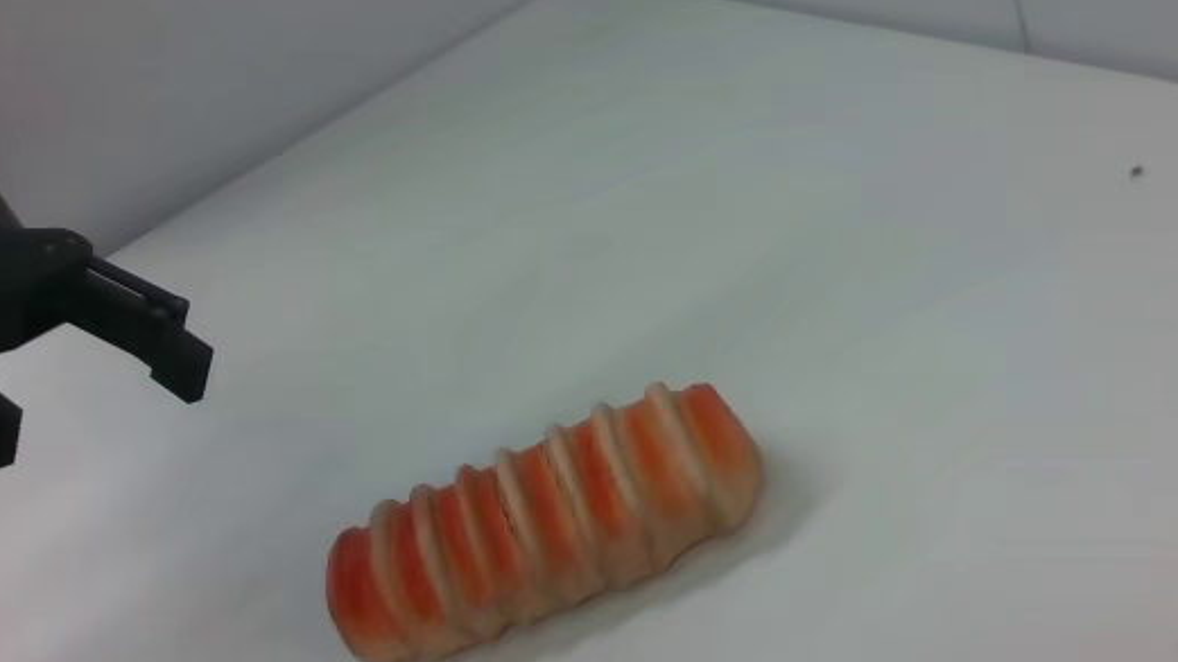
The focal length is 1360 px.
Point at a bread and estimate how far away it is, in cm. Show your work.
Position in the image: (552, 516)
Opposite edges: (334, 620), (748, 439)
Size in pixels = √((748 − 334)² + (620 − 439)²) = 452 px
Actual size ≈ 14.1 cm
Depth = focal length × actual size ÷ size in pixels = 1360 × 14.1 ÷ 452 = 42.4 cm
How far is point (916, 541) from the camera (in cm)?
39.8
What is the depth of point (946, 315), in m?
0.478
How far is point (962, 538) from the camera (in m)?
0.392
